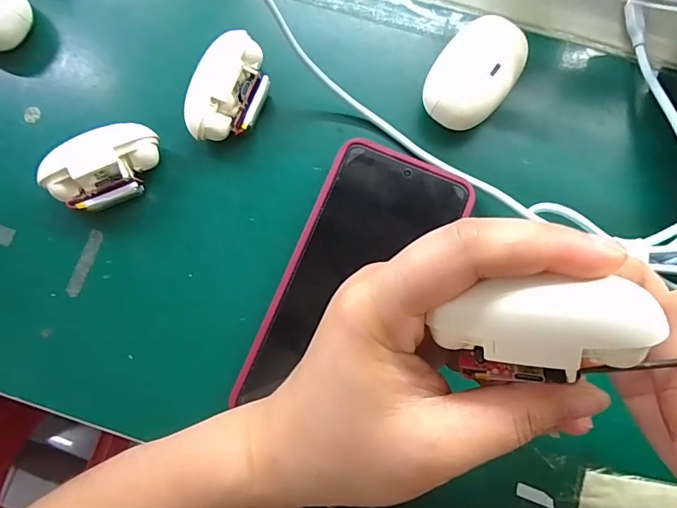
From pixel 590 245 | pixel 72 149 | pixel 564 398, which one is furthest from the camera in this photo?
pixel 72 149

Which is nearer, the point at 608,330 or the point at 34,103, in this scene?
the point at 608,330

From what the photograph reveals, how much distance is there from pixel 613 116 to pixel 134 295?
299 millimetres

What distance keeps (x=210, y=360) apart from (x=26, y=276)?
0.12 metres

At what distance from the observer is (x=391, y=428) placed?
5.46 inches

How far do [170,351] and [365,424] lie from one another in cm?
15.5

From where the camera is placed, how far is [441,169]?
0.837 ft

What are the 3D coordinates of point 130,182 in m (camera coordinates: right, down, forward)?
(-0.115, -0.040, 0.252)

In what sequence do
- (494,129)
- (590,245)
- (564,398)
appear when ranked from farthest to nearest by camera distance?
(494,129) > (564,398) > (590,245)

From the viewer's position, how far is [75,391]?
25.3 centimetres

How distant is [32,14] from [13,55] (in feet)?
0.09

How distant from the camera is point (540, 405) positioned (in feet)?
0.47

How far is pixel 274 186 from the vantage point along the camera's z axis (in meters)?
0.27

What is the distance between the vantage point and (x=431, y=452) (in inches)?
5.39

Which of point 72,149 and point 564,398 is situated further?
point 72,149

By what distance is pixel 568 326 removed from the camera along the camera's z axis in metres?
0.12

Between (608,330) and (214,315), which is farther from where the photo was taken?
(214,315)

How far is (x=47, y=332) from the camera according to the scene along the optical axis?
0.833 ft

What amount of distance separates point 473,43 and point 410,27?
0.166 feet

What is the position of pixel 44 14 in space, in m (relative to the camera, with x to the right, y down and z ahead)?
(-0.184, -0.150, 0.283)

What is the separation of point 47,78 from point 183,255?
141 millimetres

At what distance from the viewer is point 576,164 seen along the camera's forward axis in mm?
267

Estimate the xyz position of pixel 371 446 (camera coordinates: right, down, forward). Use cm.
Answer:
(1.0, 5.9, 13.9)
